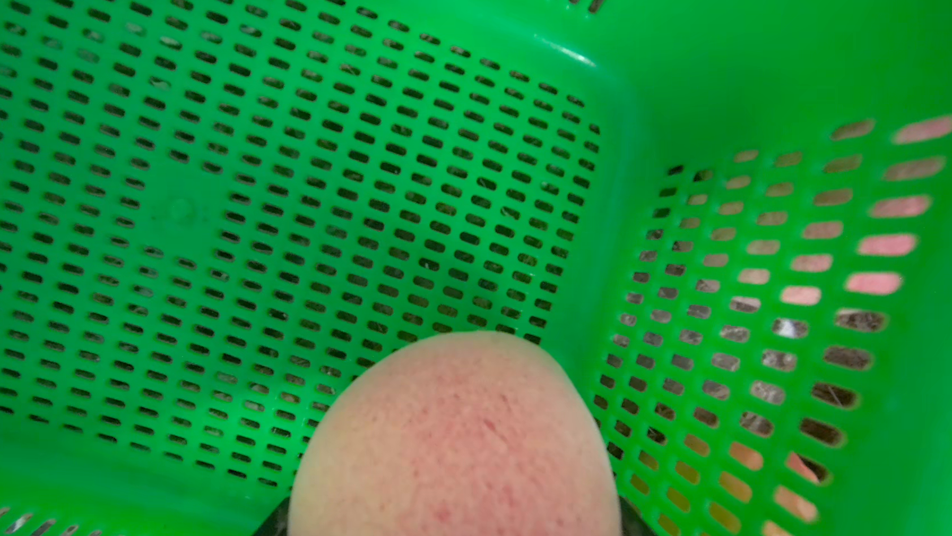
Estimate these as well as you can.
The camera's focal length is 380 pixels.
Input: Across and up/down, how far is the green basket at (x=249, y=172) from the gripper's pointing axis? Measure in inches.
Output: left 2.8 inches and up 2.5 inches
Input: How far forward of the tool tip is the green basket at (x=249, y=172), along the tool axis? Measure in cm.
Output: about 7.6 centimeters
